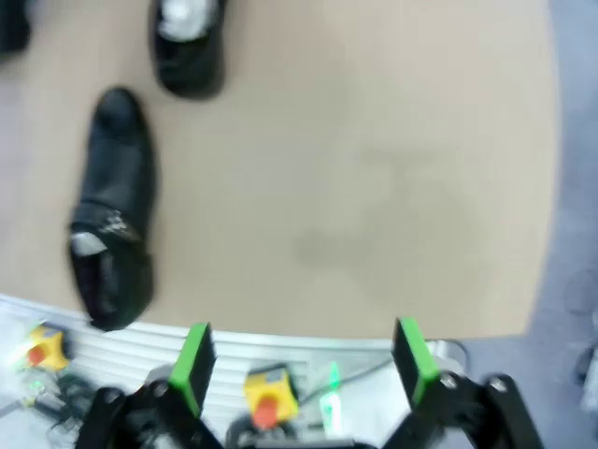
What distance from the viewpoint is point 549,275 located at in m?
1.258

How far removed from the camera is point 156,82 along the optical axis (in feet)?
1.146

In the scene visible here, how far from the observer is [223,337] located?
21.33 inches

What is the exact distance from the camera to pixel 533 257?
0.367 m

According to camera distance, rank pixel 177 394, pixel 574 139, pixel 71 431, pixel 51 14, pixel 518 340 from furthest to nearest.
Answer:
pixel 518 340 → pixel 574 139 → pixel 71 431 → pixel 51 14 → pixel 177 394

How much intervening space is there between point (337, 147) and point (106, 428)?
1.093 feet

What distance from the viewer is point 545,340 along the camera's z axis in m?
1.316

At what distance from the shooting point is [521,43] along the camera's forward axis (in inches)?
12.48

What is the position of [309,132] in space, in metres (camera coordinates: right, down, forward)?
(0.012, -0.106, 0.354)

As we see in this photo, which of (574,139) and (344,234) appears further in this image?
(574,139)

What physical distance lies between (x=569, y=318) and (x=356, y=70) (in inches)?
68.15

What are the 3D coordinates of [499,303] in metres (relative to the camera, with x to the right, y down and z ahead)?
(0.259, 0.093, 0.380)

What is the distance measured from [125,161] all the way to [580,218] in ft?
5.740

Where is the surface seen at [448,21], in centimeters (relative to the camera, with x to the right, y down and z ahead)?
(17.7, -24.7, 32.0)

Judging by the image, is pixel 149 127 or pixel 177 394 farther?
pixel 149 127

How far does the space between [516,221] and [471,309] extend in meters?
0.124

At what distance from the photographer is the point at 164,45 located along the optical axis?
0.288m

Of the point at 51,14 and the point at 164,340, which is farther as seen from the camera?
the point at 164,340

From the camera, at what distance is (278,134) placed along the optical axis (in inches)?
14.02

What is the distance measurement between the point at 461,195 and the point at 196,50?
31.6 cm

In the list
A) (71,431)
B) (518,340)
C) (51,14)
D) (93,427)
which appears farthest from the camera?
(518,340)

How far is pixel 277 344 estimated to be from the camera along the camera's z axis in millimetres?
540

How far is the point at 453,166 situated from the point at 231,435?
611mm
